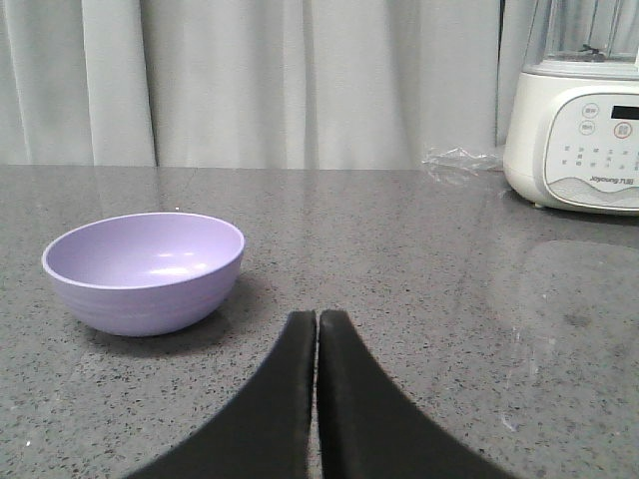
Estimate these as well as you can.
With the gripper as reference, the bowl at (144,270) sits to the left.
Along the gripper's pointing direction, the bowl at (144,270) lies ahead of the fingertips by 25.7 centimeters.
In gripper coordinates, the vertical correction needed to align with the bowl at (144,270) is 10.6 centimeters down.
